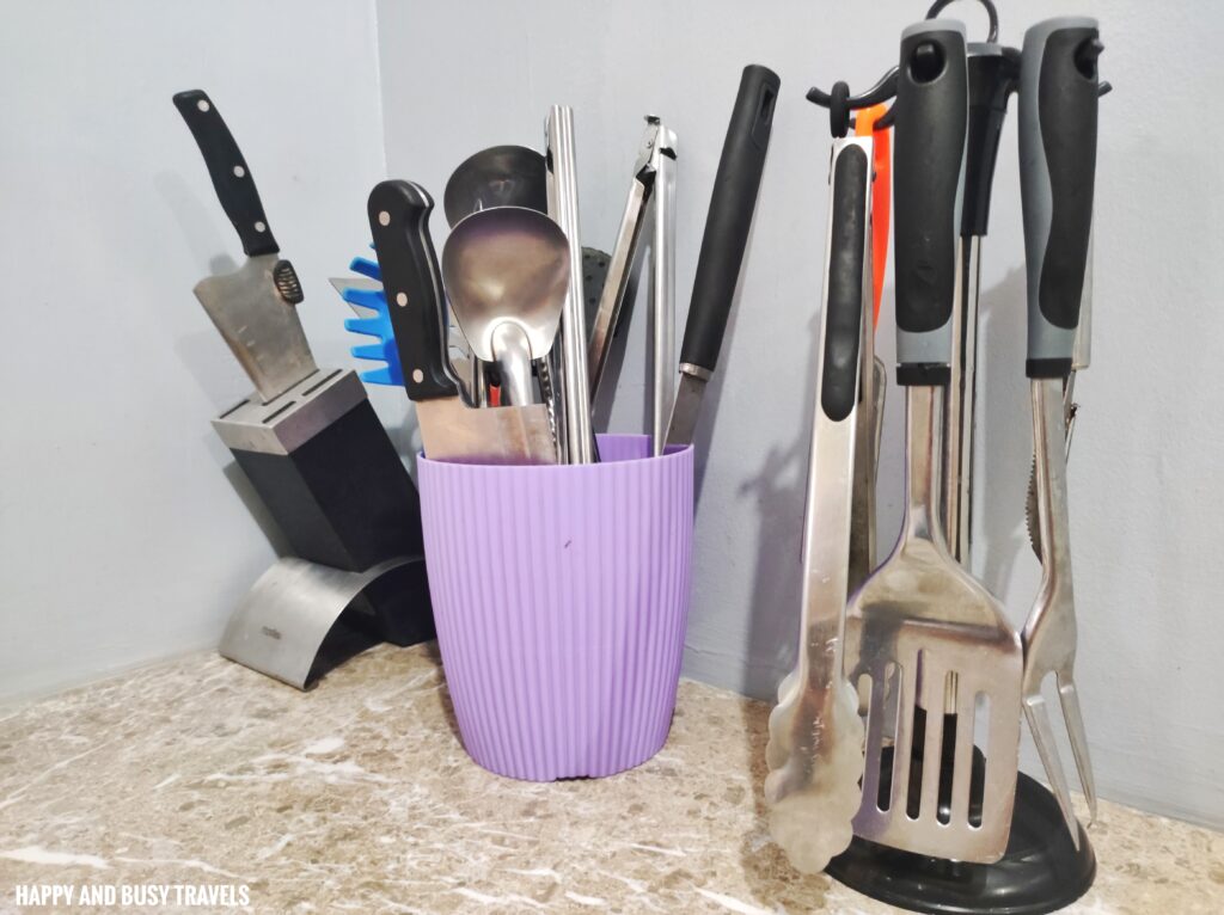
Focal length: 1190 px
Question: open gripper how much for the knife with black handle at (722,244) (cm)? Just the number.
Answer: 2.1

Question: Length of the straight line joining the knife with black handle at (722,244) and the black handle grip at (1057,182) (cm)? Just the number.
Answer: 20.1

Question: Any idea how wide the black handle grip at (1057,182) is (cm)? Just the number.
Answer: 2.8

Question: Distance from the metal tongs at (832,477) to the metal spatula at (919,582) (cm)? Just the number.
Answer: 6.2

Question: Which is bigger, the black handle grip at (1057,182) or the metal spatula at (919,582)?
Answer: metal spatula

